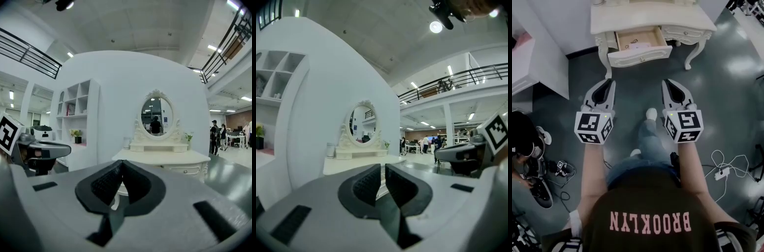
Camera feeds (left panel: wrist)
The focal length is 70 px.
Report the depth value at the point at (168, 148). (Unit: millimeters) 905
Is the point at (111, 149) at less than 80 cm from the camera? No.
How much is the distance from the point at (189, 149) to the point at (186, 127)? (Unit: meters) 0.311
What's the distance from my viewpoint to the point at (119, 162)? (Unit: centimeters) 10.0
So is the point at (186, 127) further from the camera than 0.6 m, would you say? Yes.
